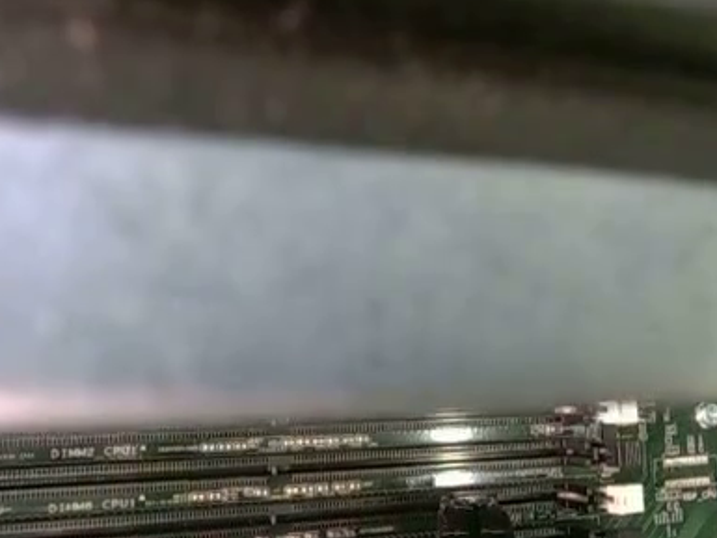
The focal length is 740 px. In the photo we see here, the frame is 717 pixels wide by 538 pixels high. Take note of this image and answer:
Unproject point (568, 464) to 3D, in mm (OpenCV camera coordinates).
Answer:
(53, 49, 179)

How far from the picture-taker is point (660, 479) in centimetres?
19.0

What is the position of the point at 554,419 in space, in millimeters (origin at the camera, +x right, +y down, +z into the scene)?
(50, 38, 182)

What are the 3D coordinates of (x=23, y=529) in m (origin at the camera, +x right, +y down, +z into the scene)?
(-0.066, 0.052, 0.151)

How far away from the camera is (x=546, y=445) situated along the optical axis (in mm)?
180

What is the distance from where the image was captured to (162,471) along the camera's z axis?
0.523ft

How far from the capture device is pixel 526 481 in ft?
0.583

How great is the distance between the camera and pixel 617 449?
183 mm

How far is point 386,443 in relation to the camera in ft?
0.563

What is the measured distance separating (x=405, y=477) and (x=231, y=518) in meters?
0.040

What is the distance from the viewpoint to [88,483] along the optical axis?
15.6 cm

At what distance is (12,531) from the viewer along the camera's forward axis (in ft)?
0.493

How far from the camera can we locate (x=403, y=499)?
0.169 meters
